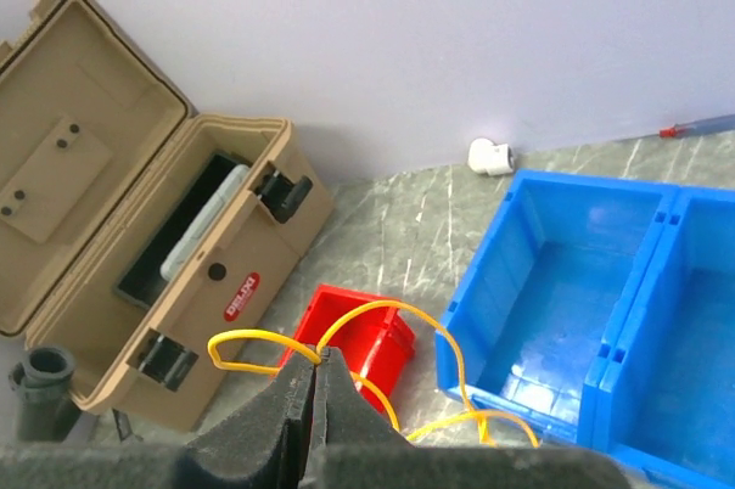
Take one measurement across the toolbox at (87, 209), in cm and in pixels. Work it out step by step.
True size ≈ 44.2 cm
Edges: (9, 335), (168, 81)
Size in pixels = √((168 - 9)² + (335 - 81)²) = 300 px
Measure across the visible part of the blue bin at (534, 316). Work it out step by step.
True size ≈ 14.5 cm
Edges: (471, 263), (625, 317)
Size in pixels = √((625 - 471)² + (317 - 263)²) = 163 px
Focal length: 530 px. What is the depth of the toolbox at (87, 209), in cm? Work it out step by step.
Distance from the camera = focal length × true size / size in pixels = 530 × 44.2 / 300 = 78.1 cm
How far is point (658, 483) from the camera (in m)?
0.428
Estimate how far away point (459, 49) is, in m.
0.613
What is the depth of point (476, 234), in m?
0.679
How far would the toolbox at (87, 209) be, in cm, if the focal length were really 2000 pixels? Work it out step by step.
Distance from the camera = focal length × true size / size in pixels = 2000 × 44.2 / 300 = 294.7 cm
